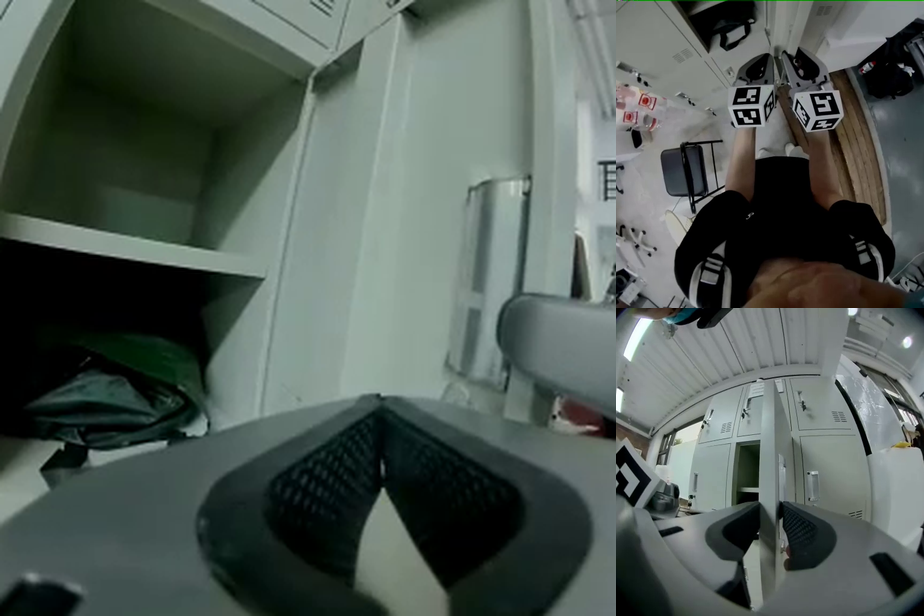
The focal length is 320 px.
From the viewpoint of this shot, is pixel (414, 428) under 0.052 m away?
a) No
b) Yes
a
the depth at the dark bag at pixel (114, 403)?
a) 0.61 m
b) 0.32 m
b
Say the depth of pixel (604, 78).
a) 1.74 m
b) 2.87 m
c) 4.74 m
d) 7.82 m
b
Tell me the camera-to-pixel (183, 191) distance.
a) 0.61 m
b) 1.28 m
a
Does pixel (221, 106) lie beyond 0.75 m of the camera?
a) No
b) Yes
a
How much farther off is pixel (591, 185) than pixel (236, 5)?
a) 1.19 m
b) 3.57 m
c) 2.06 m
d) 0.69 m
b
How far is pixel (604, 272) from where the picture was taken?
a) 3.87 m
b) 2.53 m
a
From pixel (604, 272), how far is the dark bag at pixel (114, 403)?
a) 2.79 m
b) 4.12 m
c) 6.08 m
c
